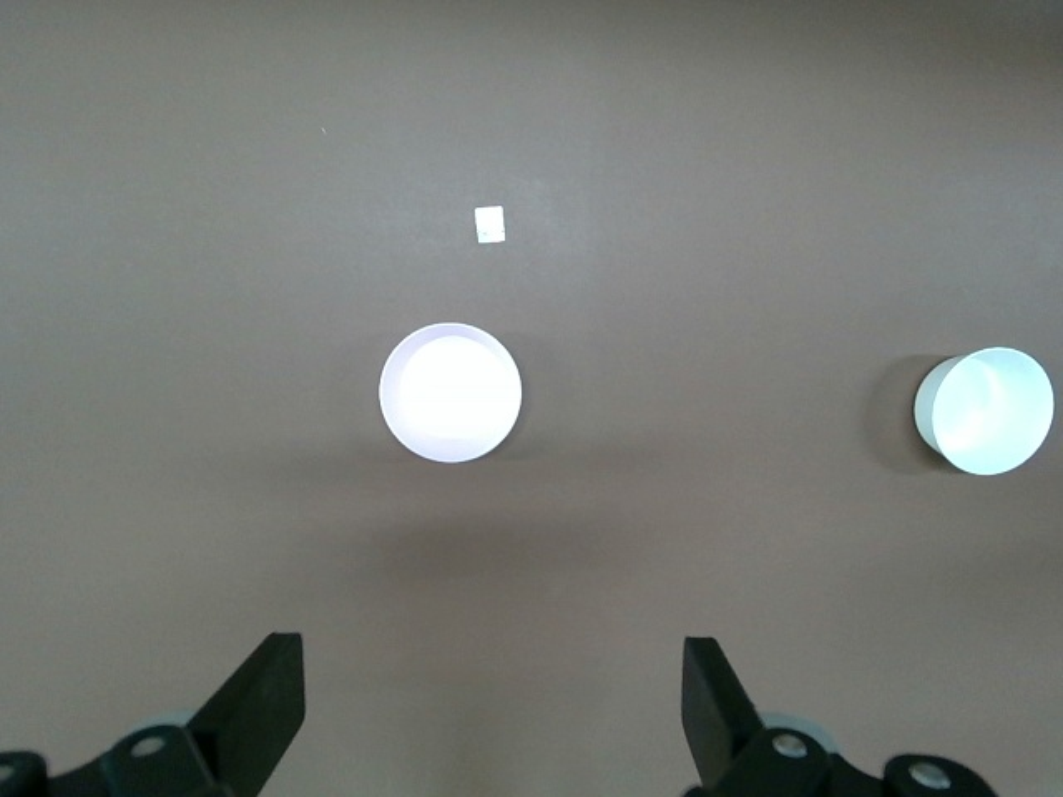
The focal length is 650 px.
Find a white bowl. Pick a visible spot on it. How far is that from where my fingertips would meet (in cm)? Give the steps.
Where the fingertips would meet: pixel (496, 649), depth ≈ 16.4 cm
White bowl: pixel (984, 405), depth ≈ 63.0 cm
Ahead = object depth - fingertip depth = 63.0 - 16.4 = 46.6 cm
Right of the fingertips ≈ 45.2 cm
Down from the fingertips ≈ -6.2 cm
Total distance = √(ahead² + right² + down²) = √(46.6² + 45.2² + (-6.2)²) = 65.2 cm
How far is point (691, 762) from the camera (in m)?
0.661
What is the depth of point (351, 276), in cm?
56.8
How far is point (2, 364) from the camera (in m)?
0.555
